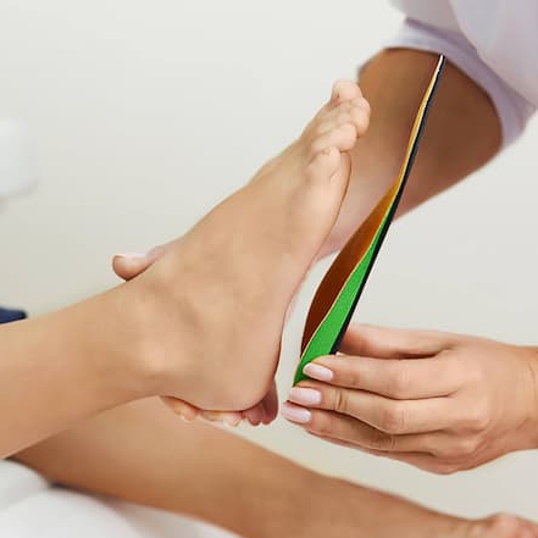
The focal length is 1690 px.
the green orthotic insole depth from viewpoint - 44.4in
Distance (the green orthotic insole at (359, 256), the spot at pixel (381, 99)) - 11.0in
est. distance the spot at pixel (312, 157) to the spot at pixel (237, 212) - 2.6in
